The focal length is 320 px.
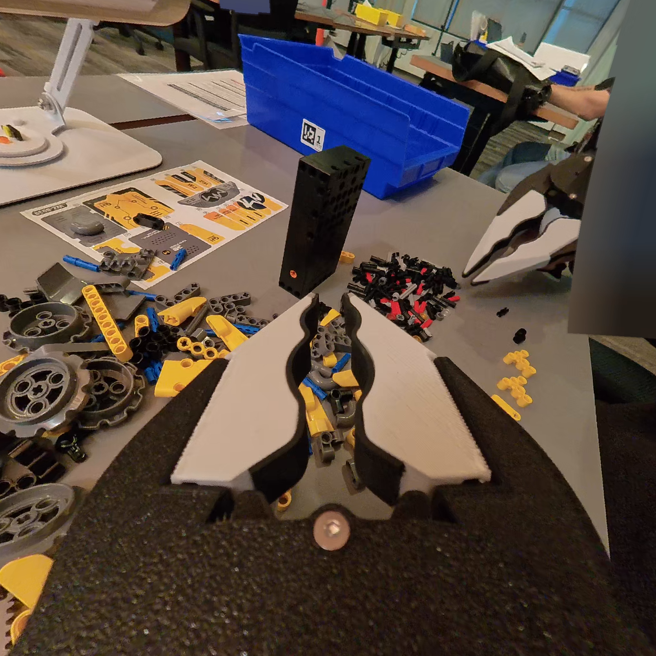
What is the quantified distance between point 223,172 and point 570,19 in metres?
7.199

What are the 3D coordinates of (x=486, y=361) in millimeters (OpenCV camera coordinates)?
(137, 29, 267)

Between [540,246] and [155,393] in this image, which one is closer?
[155,393]

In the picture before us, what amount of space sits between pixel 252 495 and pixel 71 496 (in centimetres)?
12.4

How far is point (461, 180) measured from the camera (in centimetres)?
56.7

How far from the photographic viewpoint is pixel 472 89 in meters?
1.333

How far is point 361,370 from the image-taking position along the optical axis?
0.347ft

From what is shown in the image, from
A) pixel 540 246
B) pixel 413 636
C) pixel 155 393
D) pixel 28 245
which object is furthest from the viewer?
pixel 540 246

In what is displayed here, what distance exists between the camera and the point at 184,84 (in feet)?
1.826

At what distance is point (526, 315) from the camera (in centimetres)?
32.7

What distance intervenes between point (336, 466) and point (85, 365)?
13.9cm

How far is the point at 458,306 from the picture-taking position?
12.19 inches

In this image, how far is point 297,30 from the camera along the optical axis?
2151 mm

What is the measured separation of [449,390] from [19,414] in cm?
17.8

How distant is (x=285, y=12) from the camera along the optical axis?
1.733 meters

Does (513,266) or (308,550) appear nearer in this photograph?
(308,550)

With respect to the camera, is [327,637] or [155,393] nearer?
[327,637]

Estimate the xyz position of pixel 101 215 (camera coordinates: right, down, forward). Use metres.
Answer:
(-0.194, -0.096, 0.277)

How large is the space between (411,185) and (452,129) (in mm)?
115

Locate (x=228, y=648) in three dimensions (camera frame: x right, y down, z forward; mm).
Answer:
(-12, 41, 40)

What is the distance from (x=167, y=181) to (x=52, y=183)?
0.095 meters

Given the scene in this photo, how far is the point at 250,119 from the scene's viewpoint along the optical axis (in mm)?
496

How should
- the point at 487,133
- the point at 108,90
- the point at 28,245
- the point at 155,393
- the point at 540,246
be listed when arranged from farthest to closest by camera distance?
the point at 487,133
the point at 108,90
the point at 540,246
the point at 28,245
the point at 155,393
